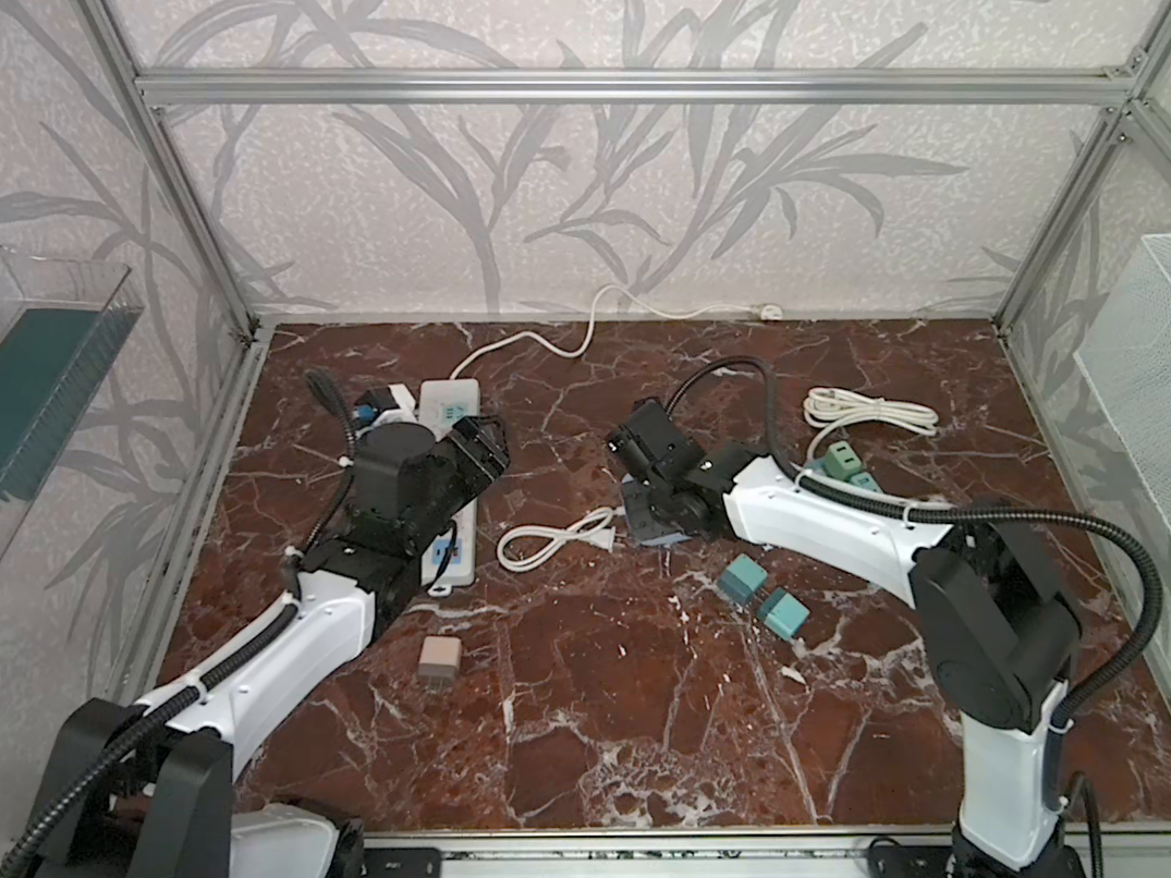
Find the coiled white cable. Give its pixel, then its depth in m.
(822, 409), 1.112 m
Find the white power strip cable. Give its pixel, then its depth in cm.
(768, 313), 125.8 cm
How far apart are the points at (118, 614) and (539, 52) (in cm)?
84.9
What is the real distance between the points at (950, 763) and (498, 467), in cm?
56.5
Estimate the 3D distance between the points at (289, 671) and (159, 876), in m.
0.131
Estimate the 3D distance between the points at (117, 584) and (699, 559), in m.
0.708
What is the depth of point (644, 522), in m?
0.855
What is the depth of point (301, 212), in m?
1.137
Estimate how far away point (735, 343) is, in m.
1.230
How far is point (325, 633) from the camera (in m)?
0.564
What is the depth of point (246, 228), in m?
1.153
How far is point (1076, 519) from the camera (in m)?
0.494
